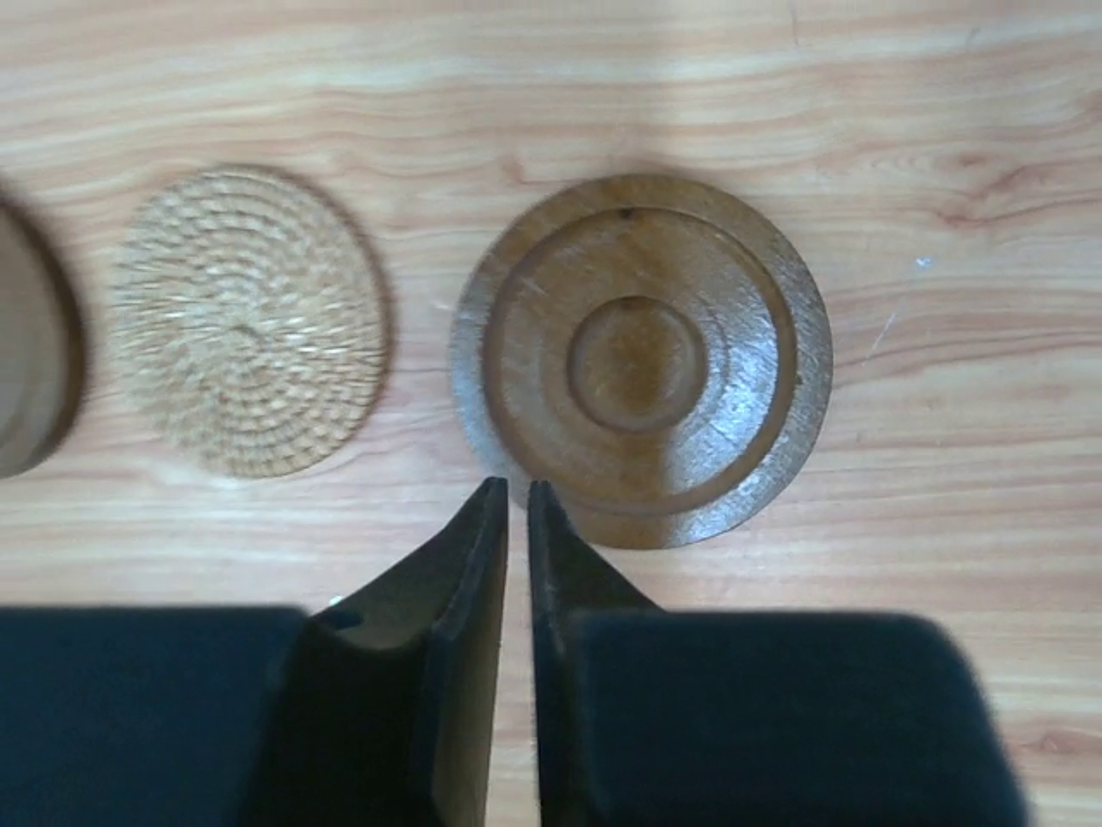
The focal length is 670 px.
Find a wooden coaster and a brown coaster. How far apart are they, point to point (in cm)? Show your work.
Wooden coaster: at (40, 328), depth: about 22.2 cm
Brown coaster: at (641, 336), depth: about 19.6 cm
Offset across the image: about 19.7 cm
Depth offset = 22.2 - 19.6 = 2.6 cm
Total distance = sqrt(offset across the image^2 + depth offset^2) = sqrt(19.7^2 + 2.6^2) = 19.9 cm
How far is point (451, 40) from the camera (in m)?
0.19
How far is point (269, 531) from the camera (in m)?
0.23
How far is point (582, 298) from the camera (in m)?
0.19
